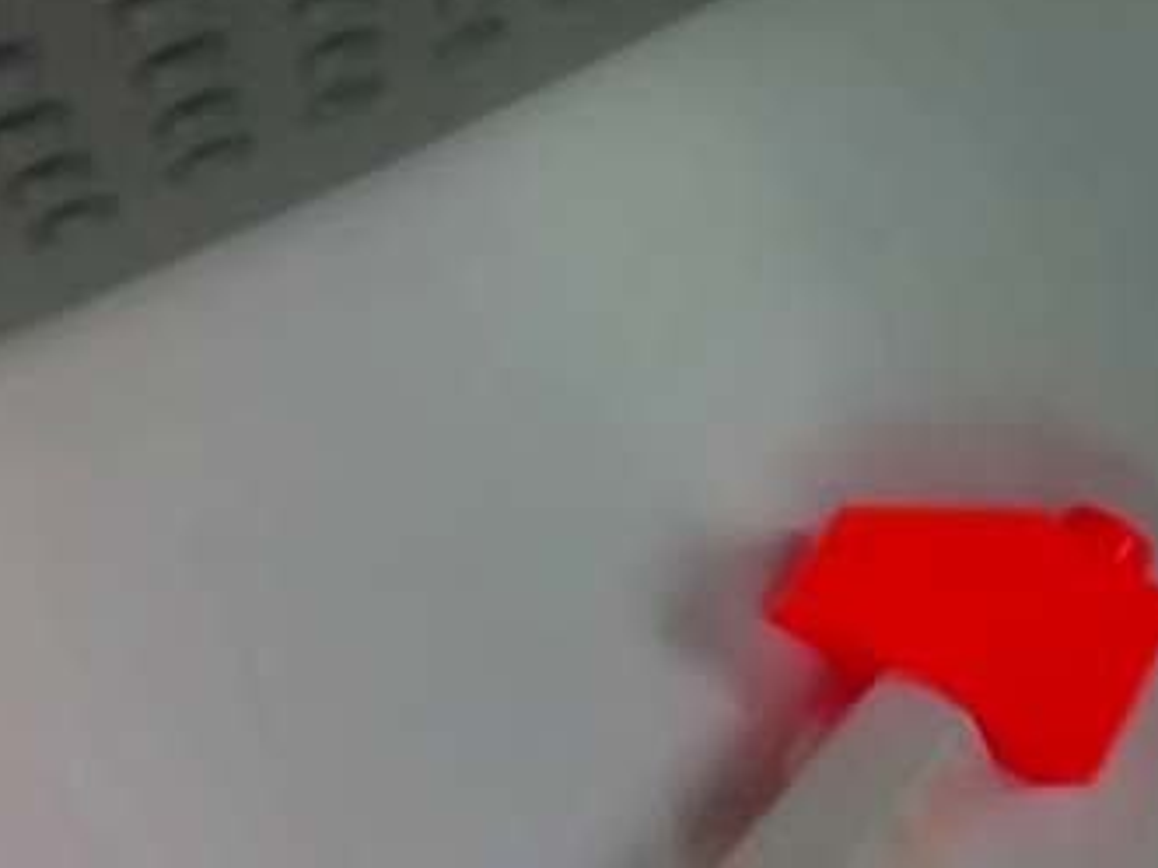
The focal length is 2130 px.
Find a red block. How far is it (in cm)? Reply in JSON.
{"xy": [1033, 617], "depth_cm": 18.3}
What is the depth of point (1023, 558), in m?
0.184
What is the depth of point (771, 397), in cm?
19.5
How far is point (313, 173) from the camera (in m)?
0.168
